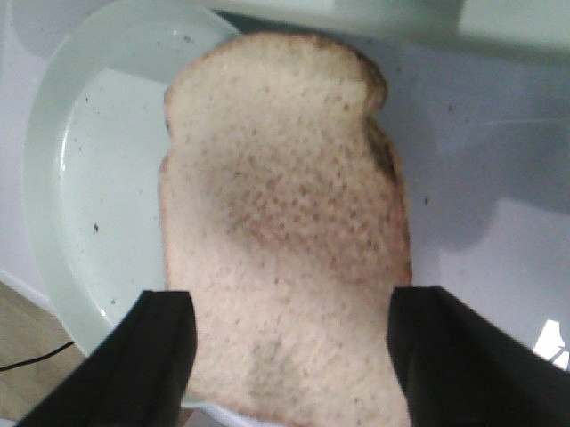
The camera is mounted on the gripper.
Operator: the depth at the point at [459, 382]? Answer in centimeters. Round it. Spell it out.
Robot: eight centimetres
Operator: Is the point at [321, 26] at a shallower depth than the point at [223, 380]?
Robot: yes
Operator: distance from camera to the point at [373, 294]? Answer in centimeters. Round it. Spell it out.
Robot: fourteen centimetres
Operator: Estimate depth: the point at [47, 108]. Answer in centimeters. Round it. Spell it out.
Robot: twenty-four centimetres
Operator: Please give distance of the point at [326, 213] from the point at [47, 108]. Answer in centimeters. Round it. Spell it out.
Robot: eighteen centimetres
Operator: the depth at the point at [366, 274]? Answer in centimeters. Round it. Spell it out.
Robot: fourteen centimetres
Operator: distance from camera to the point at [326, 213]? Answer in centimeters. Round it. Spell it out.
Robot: fifteen centimetres
